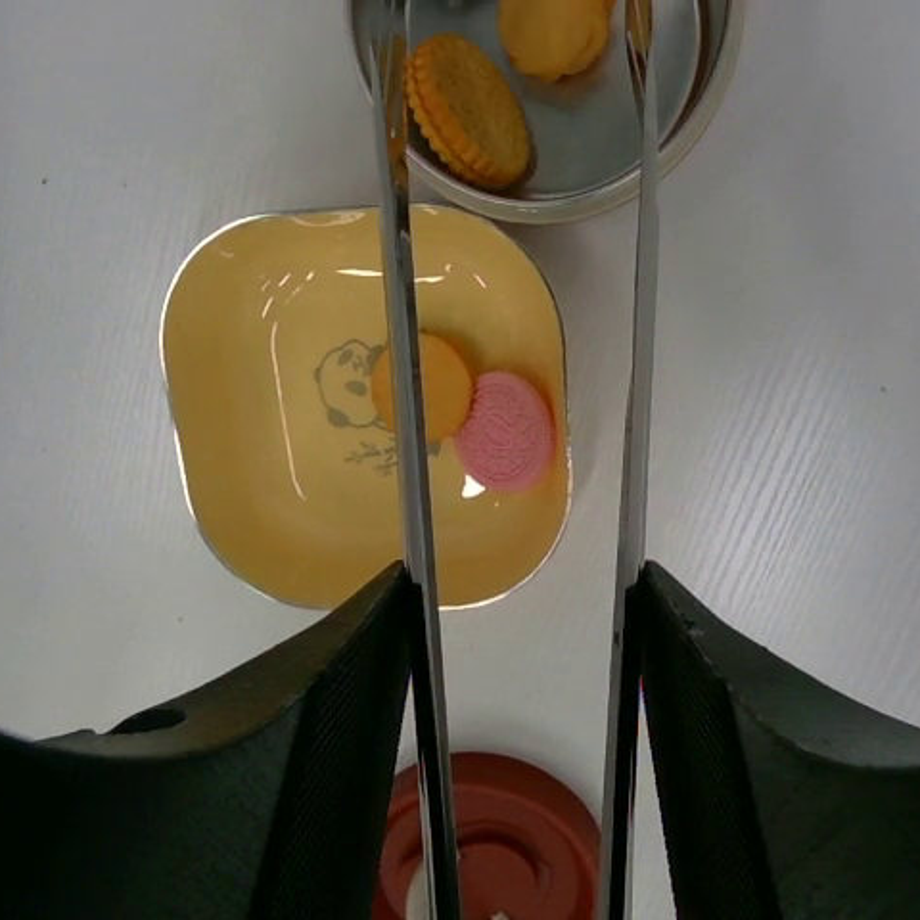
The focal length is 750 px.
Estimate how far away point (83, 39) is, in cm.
27.0
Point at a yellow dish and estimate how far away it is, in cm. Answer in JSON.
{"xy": [275, 324], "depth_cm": 28.3}
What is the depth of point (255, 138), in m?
0.274
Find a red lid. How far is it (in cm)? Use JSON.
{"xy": [526, 832], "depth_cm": 32.8}
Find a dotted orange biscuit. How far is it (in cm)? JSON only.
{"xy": [466, 106], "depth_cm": 22.6}
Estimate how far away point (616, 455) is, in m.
0.292
